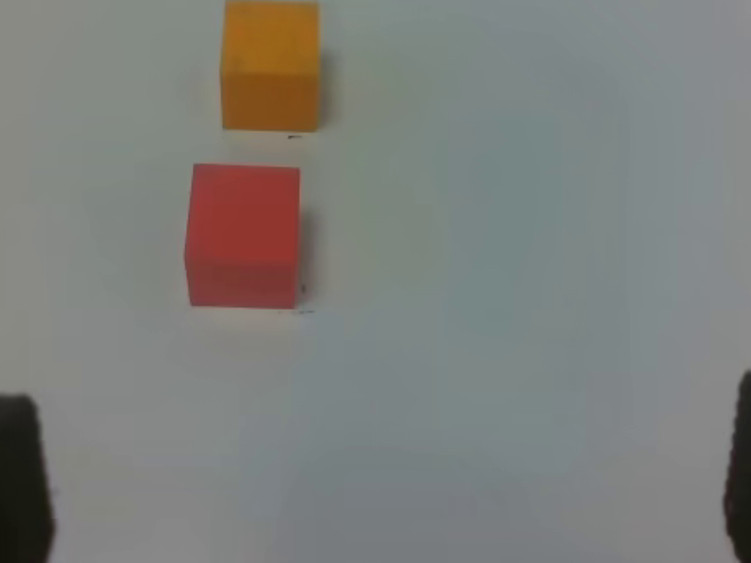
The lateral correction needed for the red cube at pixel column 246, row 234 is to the left.
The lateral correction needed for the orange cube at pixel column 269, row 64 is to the left.
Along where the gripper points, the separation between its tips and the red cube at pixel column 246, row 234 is 228 millimeters.
